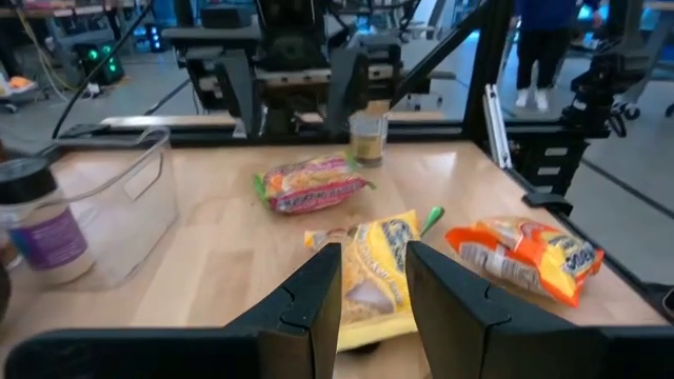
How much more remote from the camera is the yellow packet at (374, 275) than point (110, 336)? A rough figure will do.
Approx. 243 mm.

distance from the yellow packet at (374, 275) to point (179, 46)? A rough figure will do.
Approx. 922 mm.

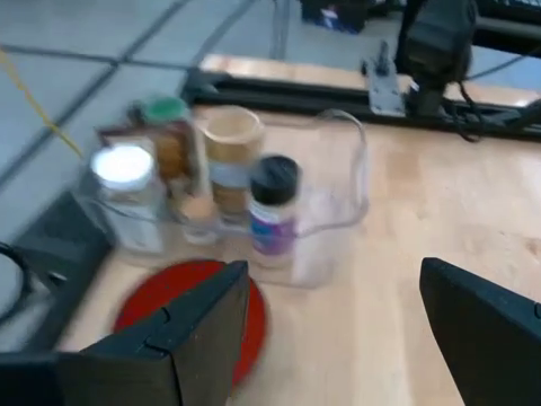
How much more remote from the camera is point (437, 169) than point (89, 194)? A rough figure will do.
Approx. 160 mm.

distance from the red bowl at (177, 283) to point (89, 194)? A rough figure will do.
Approx. 115 mm.

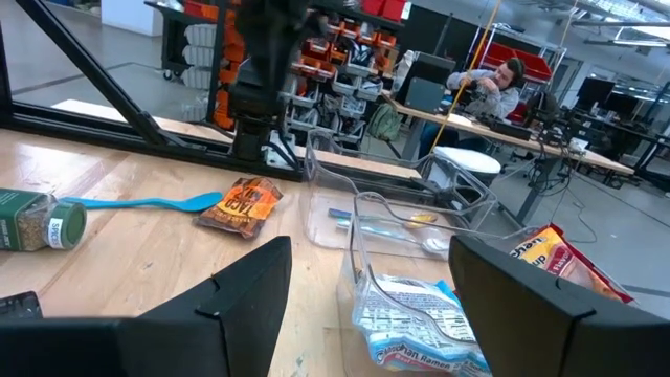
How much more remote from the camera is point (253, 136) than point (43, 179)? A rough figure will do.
Approx. 144 mm.

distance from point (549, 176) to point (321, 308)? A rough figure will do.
Approx. 2859 mm.

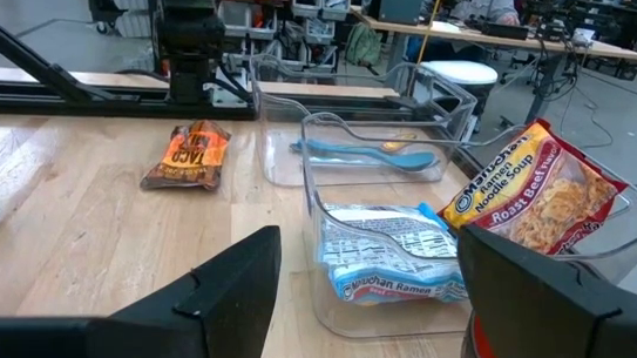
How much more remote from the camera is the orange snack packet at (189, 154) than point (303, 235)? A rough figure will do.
Approx. 74 mm.

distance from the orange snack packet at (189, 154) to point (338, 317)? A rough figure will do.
Approx. 258 mm.

